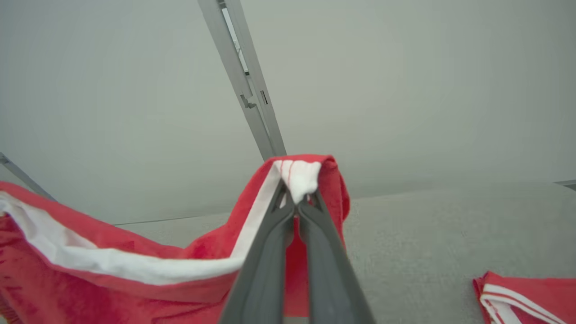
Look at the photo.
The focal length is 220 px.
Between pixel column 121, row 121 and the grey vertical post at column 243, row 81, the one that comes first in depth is the grey vertical post at column 243, row 81.
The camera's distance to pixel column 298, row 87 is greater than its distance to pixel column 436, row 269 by 264mm.
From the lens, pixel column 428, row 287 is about 252mm away.
